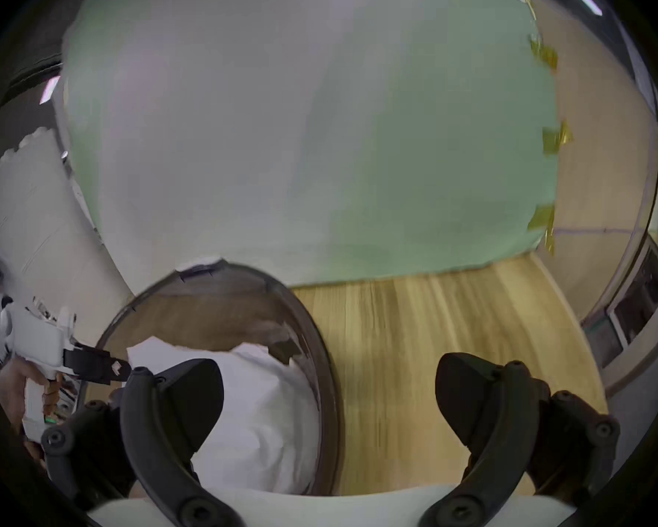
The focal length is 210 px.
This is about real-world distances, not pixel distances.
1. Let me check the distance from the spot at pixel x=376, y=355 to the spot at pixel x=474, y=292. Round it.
About 0.21 m, straight-line.
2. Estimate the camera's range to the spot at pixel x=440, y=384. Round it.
That's 0.08 m.
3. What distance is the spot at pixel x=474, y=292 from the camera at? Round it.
Its depth is about 0.32 m.
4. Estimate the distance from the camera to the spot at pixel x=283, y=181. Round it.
I'd estimate 0.30 m.
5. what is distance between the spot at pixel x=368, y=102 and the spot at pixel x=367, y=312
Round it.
Straight line: 0.33 m.
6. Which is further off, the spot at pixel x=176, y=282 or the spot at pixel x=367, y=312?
The spot at pixel x=367, y=312 lies farther out.
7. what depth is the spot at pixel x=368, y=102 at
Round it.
Estimated at 0.23 m.
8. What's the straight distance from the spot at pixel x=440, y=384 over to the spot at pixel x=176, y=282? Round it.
It comes to 0.32 m.
